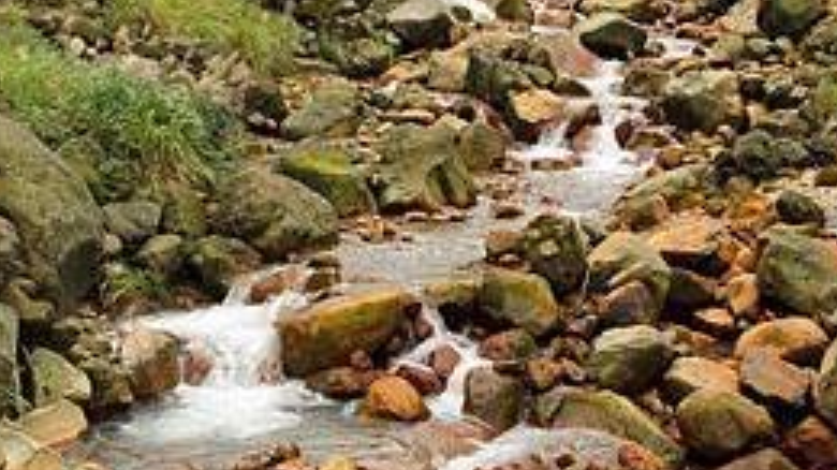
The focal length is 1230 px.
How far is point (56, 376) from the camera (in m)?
6.367
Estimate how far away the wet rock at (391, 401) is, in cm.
667.0
